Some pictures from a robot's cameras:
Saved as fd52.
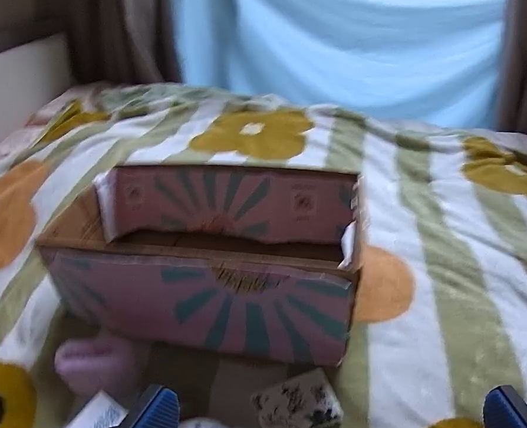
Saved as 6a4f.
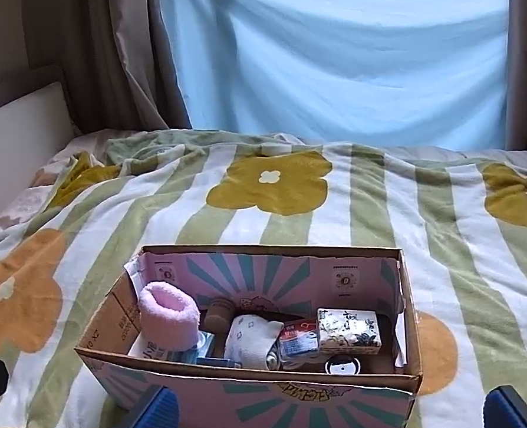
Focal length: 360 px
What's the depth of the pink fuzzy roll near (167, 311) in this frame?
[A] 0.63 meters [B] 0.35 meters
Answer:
[B] 0.35 meters
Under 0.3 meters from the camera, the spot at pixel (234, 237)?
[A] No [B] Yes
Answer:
[A] No
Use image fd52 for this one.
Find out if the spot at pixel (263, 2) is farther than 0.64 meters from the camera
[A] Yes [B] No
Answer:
[A] Yes
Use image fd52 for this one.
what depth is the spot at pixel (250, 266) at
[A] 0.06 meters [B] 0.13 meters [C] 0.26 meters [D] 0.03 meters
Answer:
[C] 0.26 meters
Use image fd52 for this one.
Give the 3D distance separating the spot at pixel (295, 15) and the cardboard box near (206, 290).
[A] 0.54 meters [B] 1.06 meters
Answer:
[B] 1.06 meters
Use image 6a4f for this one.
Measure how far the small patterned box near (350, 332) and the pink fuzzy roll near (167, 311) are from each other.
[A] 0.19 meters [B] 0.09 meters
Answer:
[A] 0.19 meters
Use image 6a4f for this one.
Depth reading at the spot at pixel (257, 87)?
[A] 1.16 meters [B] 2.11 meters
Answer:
[A] 1.16 meters
